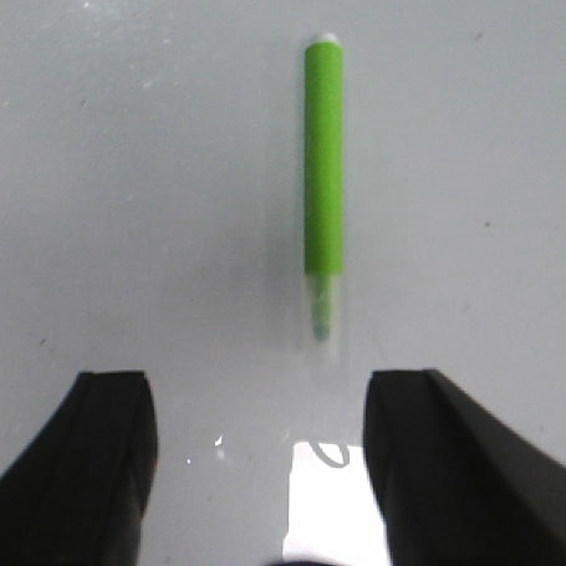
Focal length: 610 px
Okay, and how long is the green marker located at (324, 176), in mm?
Around 131 mm long.
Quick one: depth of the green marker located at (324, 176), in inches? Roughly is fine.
Maybe 10 in.
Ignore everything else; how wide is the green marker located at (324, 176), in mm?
That'd be about 17 mm.
